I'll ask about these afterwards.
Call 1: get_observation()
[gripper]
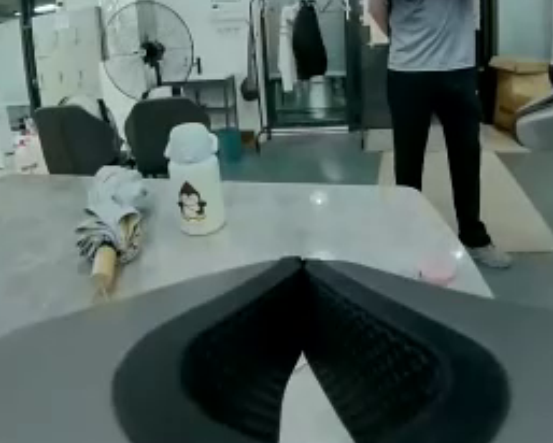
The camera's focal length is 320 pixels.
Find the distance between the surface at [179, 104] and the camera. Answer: That's 147 cm.
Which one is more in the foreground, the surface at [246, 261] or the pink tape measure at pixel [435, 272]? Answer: I'd say the pink tape measure at pixel [435, 272].
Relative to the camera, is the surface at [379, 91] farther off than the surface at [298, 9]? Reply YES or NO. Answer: YES
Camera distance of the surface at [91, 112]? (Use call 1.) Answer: Its depth is about 155 cm.
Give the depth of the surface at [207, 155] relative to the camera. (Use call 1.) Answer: Estimated at 52 cm.
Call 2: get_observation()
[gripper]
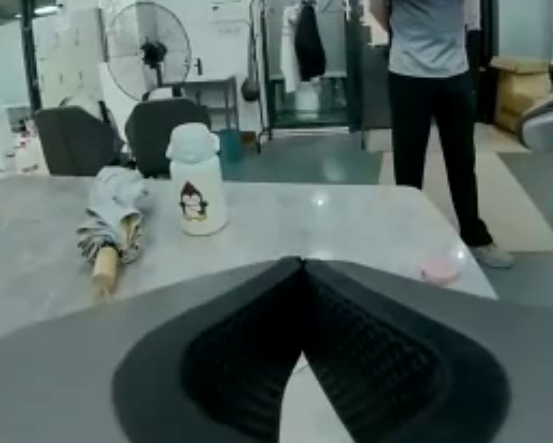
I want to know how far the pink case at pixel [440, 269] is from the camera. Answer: It's roughly 43 cm from the lens.
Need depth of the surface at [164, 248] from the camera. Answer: Approximately 54 cm.
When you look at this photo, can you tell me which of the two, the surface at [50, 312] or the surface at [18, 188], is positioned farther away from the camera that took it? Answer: The farther one is the surface at [18, 188].
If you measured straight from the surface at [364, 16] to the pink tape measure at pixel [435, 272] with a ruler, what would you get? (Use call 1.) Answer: I get 321 cm.
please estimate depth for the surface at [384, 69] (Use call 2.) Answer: Approximately 302 cm.
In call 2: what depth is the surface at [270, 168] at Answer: I'd estimate 276 cm.
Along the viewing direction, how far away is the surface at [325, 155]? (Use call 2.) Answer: Looks like 287 cm.
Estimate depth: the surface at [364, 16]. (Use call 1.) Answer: Estimated at 275 cm.
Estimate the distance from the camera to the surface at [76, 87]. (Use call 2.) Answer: Approximately 281 cm.
